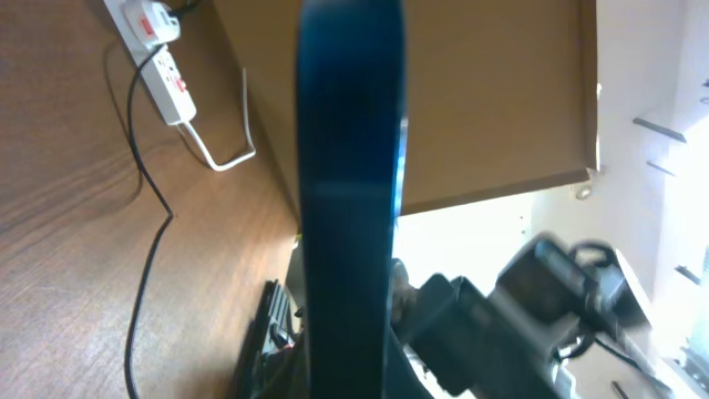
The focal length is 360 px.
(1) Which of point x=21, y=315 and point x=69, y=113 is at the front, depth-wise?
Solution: point x=21, y=315
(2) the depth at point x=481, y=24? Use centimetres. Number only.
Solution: 78.4
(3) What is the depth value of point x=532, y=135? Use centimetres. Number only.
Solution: 88.6
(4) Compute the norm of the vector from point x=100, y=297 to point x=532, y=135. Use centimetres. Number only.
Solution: 90.9
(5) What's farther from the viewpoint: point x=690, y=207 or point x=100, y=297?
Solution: point x=690, y=207
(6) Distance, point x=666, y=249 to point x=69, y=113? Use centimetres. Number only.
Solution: 350.7
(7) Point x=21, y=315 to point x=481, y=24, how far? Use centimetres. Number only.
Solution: 87.4
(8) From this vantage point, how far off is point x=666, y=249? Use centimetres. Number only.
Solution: 265.5
